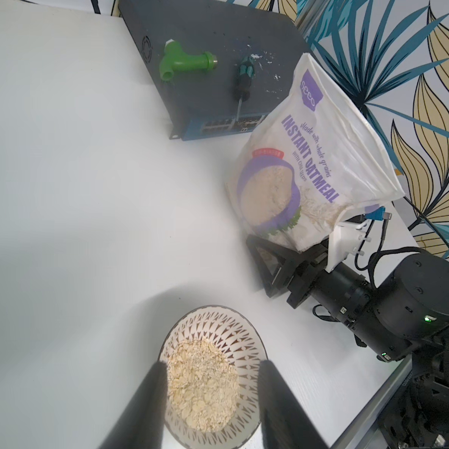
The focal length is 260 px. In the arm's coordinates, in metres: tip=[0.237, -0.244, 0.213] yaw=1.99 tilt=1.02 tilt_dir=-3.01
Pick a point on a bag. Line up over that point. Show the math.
Bag: at (314, 168)
Spot straight below the gripper: (126, 371)
Gap right in the picture ~ 0.139 m
Gap up in the picture ~ 0.172 m
Picture right, in the arm's axes = (cos(yaw), sin(yaw)) = (cos(1.99), sin(1.99)) = (-0.407, 0.913)
Picture up, in the arm's axes = (-sin(yaw), cos(yaw)) = (-0.913, -0.407)
Move = gap right * picture right + gap up * picture up = 0.139 * (-0.407, 0.913) + 0.172 * (-0.913, -0.407) = (-0.214, 0.057) m
Target = tip + move = (0.237, -0.244) + (-0.214, 0.057) = (0.023, -0.187) m
Length of the move = sqrt((-0.214)**2 + 0.057**2) = 0.221 m
Lined up to begin with (within 0.02 m)? 0.221 >= 0.02, so no
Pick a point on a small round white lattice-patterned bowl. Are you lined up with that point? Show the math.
Small round white lattice-patterned bowl: at (213, 323)
Spot straight below the gripper: (126, 371)
Gap right in the picture ~ 0.078 m
Gap up in the picture ~ 0.043 m
Picture right, in the arm's axes = (cos(yaw), sin(yaw)) = (cos(1.99), sin(1.99)) = (-0.407, 0.913)
Picture up, in the arm's axes = (-sin(yaw), cos(yaw)) = (-0.913, -0.407)
Move = gap right * picture right + gap up * picture up = 0.078 * (-0.407, 0.913) + 0.043 * (-0.913, -0.407) = (-0.071, 0.054) m
Target = tip + move = (0.237, -0.244) + (-0.071, 0.054) = (0.166, -0.190) m
Length of the move = sqrt((-0.071)**2 + 0.054**2) = 0.089 m
Lined up (within 0.02 m)? 0.089 >= 0.02, so no
